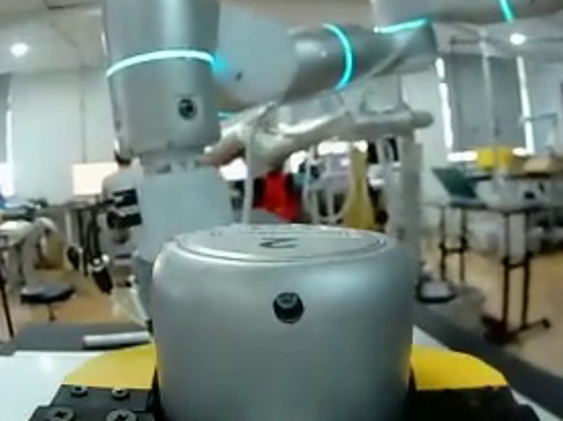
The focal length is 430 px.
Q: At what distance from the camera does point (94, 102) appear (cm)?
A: 424.8 centimetres from the camera.
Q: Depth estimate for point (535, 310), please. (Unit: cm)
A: Approximately 230.3 centimetres.
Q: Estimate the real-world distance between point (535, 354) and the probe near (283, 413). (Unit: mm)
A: The distance is about 2206 millimetres.
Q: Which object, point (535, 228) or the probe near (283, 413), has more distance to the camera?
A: Point (535, 228) is the more distant one.
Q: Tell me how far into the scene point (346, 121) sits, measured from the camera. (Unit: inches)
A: Estimated at 61.3 inches.
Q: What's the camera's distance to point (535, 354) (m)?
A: About 1.764 metres from the camera.
